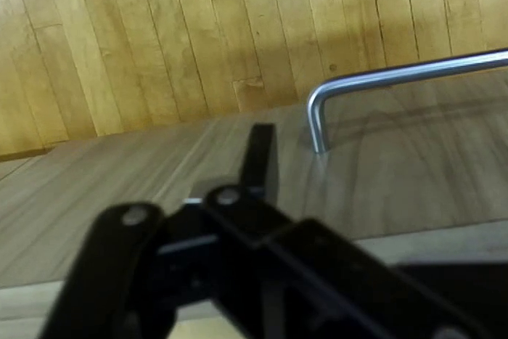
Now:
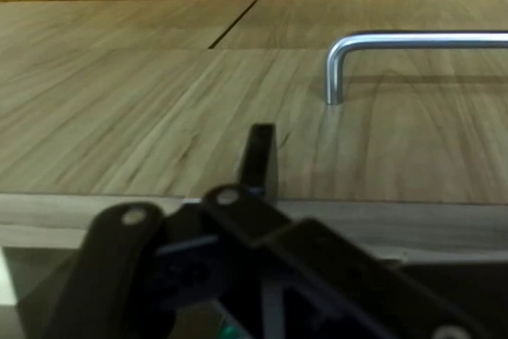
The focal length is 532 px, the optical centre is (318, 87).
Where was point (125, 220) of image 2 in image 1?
on the gripper
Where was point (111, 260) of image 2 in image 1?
on the gripper
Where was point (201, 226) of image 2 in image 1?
on the gripper
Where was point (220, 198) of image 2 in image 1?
on the gripper
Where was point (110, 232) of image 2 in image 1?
on the gripper
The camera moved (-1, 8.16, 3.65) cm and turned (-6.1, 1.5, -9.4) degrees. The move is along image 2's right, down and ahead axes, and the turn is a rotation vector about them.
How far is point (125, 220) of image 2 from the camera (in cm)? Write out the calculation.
Same point in image 1: it moves with the camera, so can't triangulate
Estimated depth ≈ 10.6 cm
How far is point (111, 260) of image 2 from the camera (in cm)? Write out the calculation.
Same point in image 1: it moves with the camera, so can't triangulate
Estimated depth ≈ 9.6 cm
